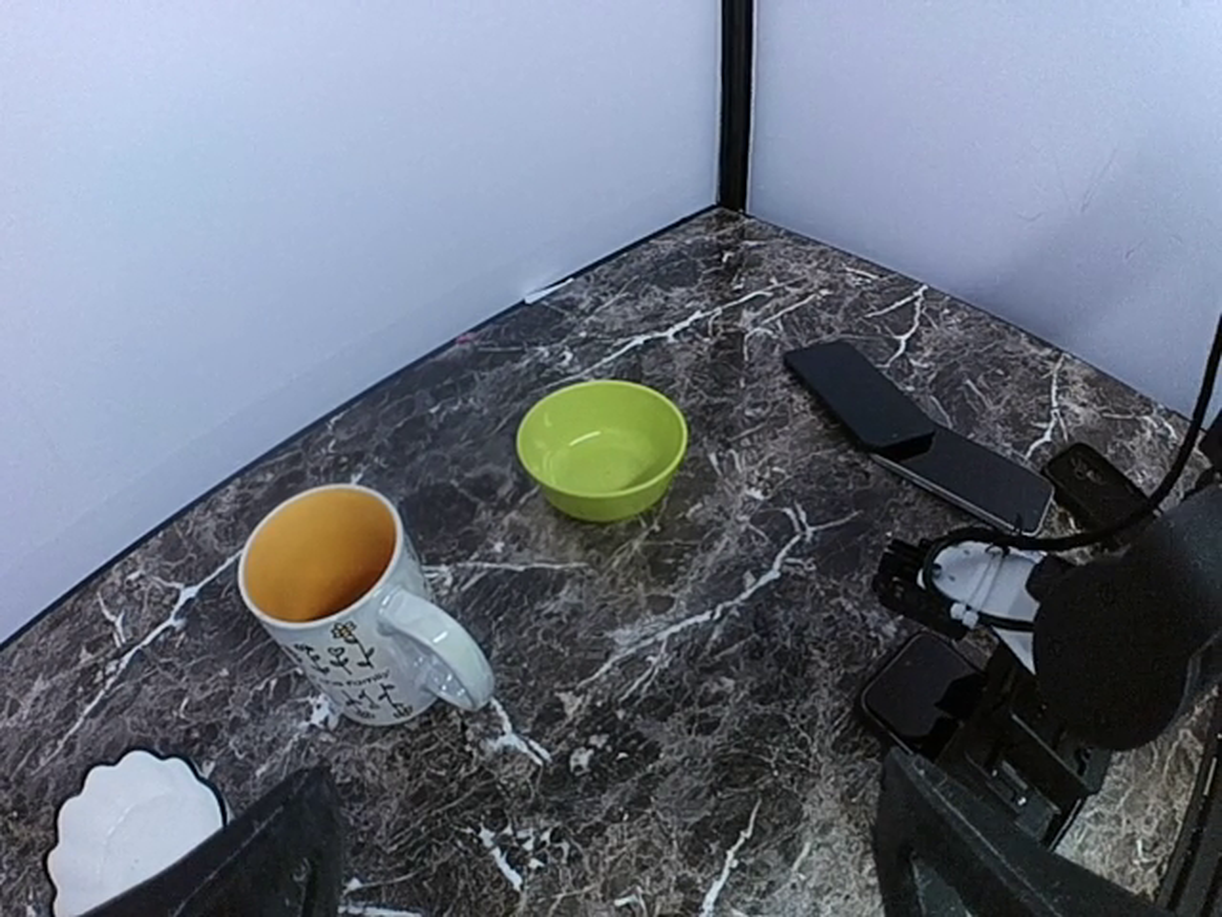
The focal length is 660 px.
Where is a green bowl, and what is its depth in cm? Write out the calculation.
Pixel: (600, 444)
Edge pixels: (518, 450), (684, 450)
Size in pixels = 684 - 518 = 166 px
Real size ≈ 11.2 cm
Distance from the camera = focal length × real size / size in pixels = 660 × 11.2 / 166 = 44.5 cm
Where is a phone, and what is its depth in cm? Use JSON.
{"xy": [965, 472], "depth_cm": 44.5}
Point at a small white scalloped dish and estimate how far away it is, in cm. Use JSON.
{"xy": [142, 810], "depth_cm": 28.9}
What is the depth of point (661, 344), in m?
0.59
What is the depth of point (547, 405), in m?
0.47
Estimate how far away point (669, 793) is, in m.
0.31
